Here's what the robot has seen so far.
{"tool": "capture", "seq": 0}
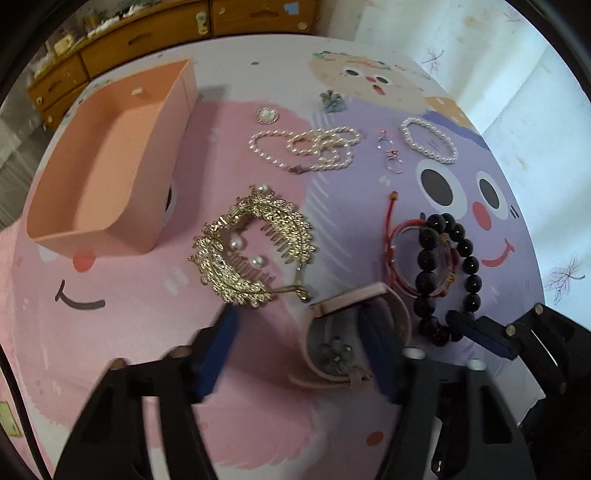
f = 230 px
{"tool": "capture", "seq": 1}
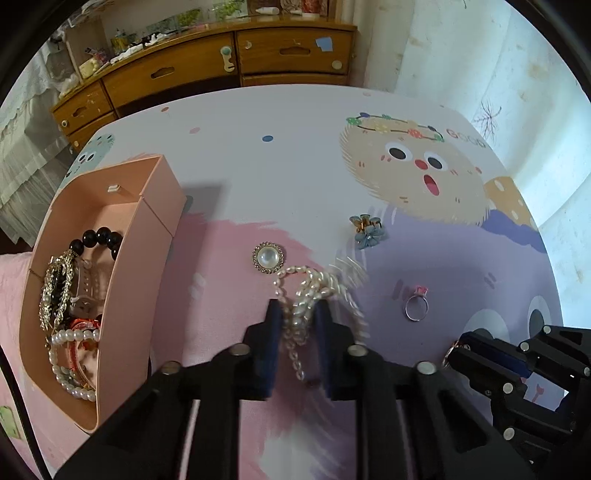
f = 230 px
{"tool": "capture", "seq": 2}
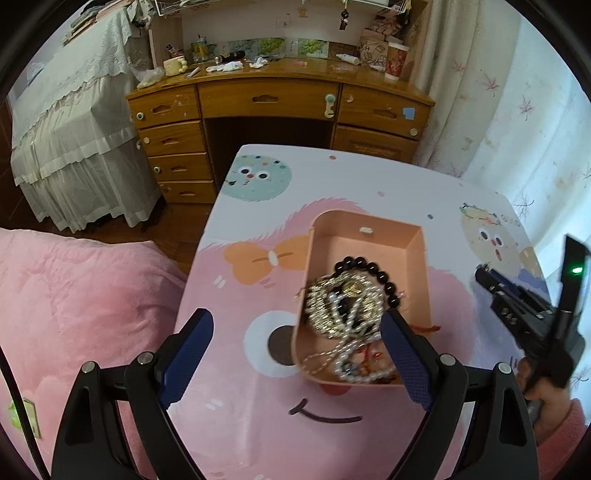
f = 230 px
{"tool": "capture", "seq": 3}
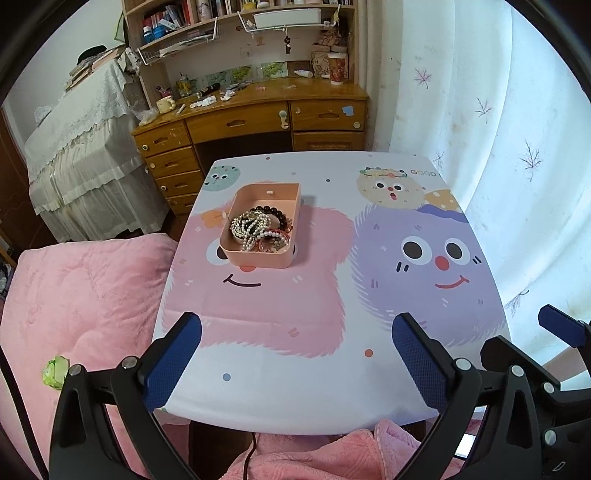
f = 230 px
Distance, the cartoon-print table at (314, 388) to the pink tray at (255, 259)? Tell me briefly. About 227 mm apart.
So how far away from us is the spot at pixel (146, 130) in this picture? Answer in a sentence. The depth is 853 mm.
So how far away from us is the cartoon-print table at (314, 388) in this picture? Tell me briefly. About 275 mm from the camera.
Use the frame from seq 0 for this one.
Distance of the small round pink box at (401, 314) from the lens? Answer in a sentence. The small round pink box at (401, 314) sits about 123 mm away.
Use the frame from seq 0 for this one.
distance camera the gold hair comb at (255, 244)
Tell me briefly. 140 mm from the camera.
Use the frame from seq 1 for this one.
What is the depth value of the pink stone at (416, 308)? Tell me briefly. About 128 mm from the camera.
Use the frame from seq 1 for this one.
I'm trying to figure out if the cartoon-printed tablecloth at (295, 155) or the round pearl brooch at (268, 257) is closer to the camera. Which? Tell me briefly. Should be the round pearl brooch.
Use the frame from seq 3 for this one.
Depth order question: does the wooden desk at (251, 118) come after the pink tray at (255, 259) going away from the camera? yes
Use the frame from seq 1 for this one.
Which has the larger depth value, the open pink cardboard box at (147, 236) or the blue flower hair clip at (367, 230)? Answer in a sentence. My answer is the blue flower hair clip.
